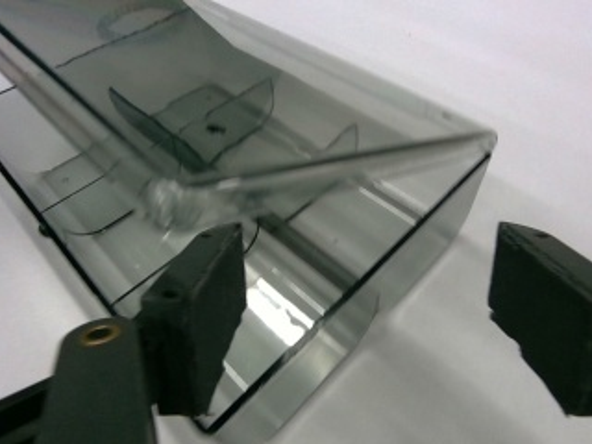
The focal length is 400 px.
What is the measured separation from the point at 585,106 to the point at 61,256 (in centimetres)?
27.5

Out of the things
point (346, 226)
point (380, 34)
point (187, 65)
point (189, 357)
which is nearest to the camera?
point (189, 357)

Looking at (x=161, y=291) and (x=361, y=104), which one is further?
(x=361, y=104)

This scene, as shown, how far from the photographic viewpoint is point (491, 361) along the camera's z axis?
13.3 cm

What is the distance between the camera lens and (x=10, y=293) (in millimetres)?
175

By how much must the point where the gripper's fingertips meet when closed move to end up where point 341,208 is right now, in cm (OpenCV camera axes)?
(0.2, -1.3, 7.1)

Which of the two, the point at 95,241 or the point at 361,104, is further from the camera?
the point at 361,104

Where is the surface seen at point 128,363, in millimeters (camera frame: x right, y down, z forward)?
(-22, 19, 56)

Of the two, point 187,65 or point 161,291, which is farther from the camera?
point 187,65

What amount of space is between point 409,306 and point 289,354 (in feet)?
0.224

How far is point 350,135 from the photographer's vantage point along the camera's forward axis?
0.694 feet

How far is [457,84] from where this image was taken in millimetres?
233

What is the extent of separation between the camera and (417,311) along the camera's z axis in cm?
14.8

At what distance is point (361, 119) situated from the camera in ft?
0.722

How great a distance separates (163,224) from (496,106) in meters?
0.187

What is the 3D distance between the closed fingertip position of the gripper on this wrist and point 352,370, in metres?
0.052

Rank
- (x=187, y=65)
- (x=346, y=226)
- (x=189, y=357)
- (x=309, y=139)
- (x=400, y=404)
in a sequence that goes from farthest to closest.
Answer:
1. (x=187, y=65)
2. (x=309, y=139)
3. (x=346, y=226)
4. (x=400, y=404)
5. (x=189, y=357)

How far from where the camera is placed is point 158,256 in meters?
0.177

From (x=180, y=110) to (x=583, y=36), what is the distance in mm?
268

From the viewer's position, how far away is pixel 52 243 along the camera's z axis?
19.0cm

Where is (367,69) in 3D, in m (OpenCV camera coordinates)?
(0.046, -0.097, 0.252)

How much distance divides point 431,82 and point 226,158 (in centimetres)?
13.1

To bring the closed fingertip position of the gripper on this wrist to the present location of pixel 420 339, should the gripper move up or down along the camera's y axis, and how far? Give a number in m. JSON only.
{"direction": "down", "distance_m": 0.036}

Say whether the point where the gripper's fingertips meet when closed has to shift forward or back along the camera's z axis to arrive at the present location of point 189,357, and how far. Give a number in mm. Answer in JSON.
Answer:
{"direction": "back", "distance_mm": 46}

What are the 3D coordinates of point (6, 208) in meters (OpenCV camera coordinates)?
(-0.139, -0.007, 0.207)

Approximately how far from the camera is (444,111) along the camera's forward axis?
0.704 ft

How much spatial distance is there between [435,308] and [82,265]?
5.76 inches
